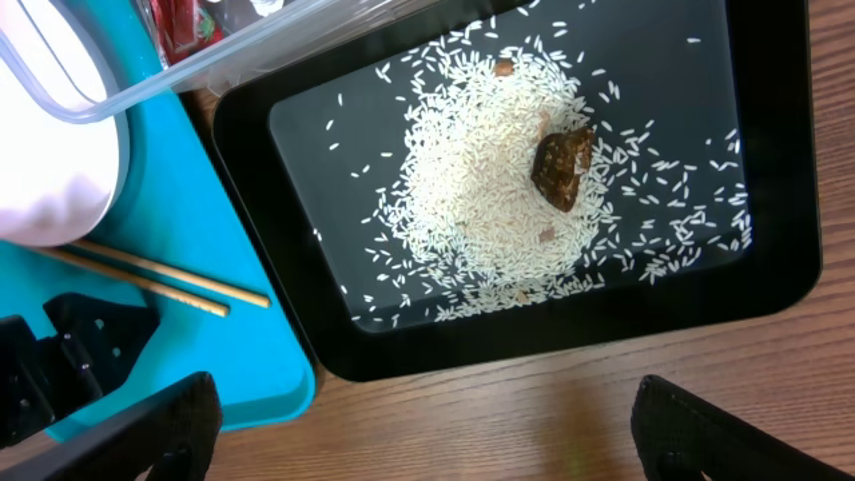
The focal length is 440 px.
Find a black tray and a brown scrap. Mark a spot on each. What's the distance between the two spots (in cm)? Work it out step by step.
Black tray: at (755, 285), depth ≈ 23.2 cm
Brown scrap: at (565, 148), depth ≈ 21.7 cm
Offset in the image plane ≈ 12.9 cm
Depth offset = 23.2 − 21.7 = 1.5 cm
Distance = √(offset in the image plane² + depth offset²) = √(12.9² + 1.5²) = 13.0 cm
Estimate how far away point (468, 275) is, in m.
0.275
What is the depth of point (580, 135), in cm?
21.8
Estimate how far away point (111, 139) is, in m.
0.281
